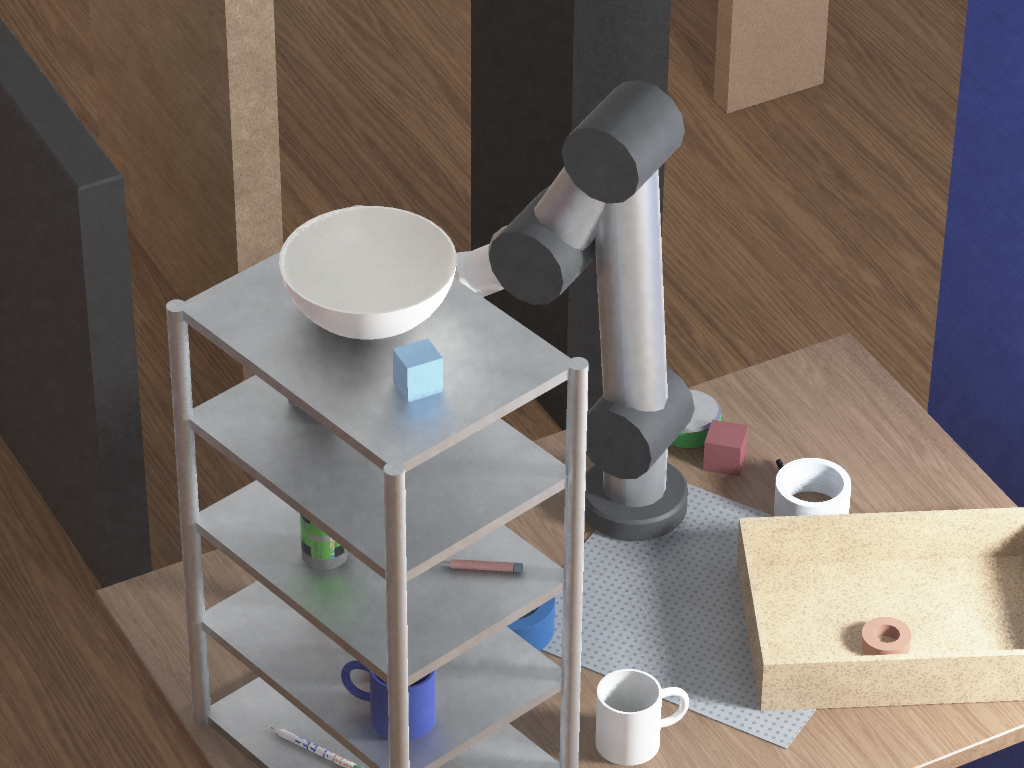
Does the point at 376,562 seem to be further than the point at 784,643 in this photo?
No

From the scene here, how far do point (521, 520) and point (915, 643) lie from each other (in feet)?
1.724

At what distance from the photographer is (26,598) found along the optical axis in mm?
5805

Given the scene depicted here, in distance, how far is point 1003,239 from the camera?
16.191 ft

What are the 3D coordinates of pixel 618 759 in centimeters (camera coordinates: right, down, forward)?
(12.4, 43.7, 444.3)

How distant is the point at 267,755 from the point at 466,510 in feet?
1.700

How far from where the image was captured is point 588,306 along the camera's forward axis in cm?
596.3

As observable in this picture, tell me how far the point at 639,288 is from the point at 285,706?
64.8 centimetres

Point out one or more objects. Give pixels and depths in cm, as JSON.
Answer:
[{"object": "block", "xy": [418, 370], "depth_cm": 396.3}]

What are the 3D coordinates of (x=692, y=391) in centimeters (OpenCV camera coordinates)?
(23.3, 1.0, 492.1)

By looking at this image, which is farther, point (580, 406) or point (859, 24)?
point (859, 24)

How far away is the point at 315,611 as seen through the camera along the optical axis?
418.0 cm

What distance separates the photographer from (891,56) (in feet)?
22.768

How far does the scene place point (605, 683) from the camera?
4.444m

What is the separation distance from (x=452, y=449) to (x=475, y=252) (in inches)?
21.35

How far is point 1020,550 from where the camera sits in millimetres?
4720

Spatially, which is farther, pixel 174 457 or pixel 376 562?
pixel 174 457

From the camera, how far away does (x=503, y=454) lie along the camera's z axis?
163.51 inches
